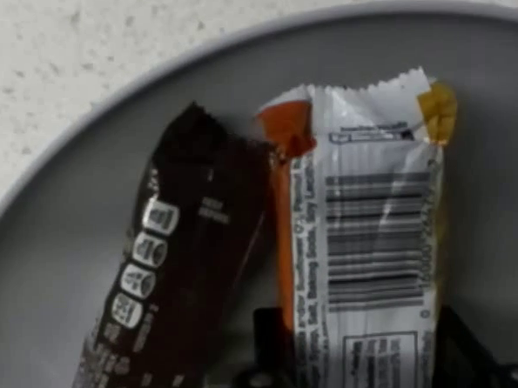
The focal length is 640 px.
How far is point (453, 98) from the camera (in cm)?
14.3
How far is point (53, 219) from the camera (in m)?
0.17
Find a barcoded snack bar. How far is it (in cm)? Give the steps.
Pixel: (359, 140)
Edges: (279, 295), (443, 276)
Apparent size = √((443 − 279)² + (295 − 276)²) = 165 px
Actual size ≈ 3.9 cm
Distance = focal length × actual size / apparent size = 640 × 3.9 / 165 = 15.1 cm
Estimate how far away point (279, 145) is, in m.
0.14
